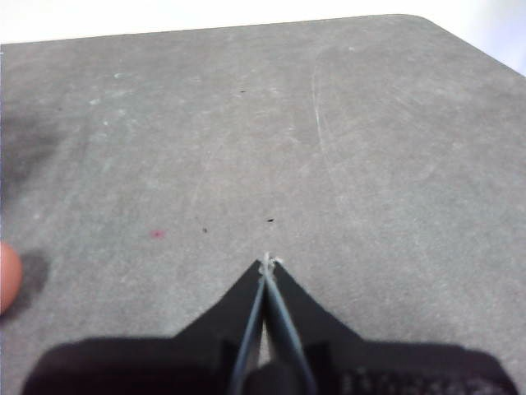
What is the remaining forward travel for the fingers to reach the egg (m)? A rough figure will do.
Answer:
about 0.09 meters
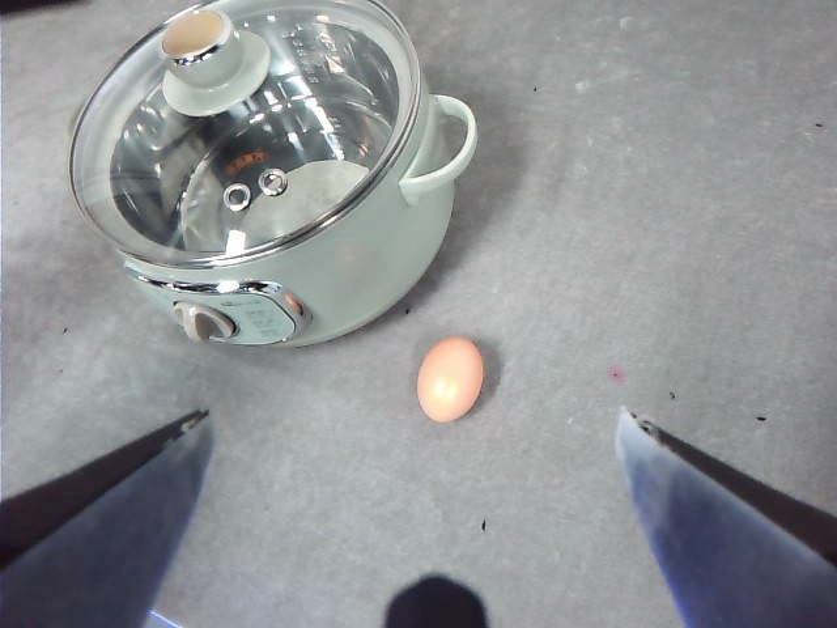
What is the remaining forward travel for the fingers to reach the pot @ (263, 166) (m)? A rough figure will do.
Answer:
about 0.38 meters
